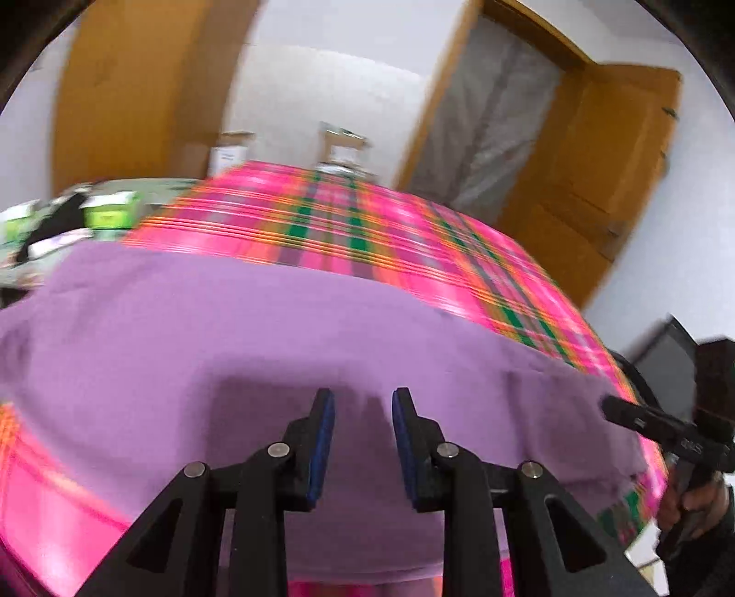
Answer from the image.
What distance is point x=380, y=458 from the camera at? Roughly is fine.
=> Roughly 12 centimeters from the viewpoint.
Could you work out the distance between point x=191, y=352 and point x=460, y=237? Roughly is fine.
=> It comes to 50 centimeters.
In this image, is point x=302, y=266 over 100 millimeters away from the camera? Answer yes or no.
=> Yes.
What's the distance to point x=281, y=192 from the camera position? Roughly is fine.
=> Point x=281, y=192 sits about 42 centimeters away.
